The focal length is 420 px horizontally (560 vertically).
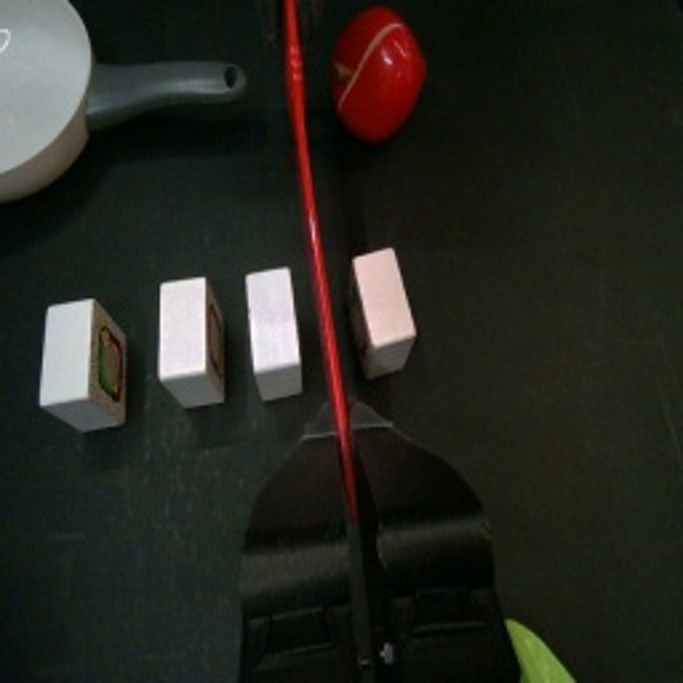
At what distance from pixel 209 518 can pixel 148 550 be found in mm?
33

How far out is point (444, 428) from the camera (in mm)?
241

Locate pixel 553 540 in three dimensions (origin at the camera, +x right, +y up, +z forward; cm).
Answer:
(11.4, -8.0, 22.4)

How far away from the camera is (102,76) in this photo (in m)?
0.286

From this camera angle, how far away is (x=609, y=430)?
0.244 meters

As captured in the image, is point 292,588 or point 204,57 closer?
point 292,588

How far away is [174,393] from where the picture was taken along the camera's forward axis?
218 mm

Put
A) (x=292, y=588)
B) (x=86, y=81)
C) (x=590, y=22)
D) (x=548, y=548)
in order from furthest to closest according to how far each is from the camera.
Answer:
1. (x=590, y=22)
2. (x=86, y=81)
3. (x=548, y=548)
4. (x=292, y=588)

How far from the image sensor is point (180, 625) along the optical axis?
206 mm

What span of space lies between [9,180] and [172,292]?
0.431ft

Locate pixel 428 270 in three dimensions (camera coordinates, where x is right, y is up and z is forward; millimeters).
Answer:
(56, 36, 273)

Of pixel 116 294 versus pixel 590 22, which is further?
pixel 590 22

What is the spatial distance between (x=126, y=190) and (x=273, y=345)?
0.523 feet

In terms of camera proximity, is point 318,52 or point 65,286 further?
point 318,52

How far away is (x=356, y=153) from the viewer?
302mm

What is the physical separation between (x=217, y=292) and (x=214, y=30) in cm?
19.3

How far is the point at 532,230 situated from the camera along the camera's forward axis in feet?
0.937

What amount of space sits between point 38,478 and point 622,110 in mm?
441

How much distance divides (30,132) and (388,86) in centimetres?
25.1

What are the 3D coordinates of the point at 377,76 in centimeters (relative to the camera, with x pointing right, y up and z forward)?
(2.2, 12.6, 26.0)

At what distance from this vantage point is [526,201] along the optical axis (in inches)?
11.54

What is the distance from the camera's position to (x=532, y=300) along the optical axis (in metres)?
0.269

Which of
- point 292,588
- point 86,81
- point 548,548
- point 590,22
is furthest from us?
point 590,22
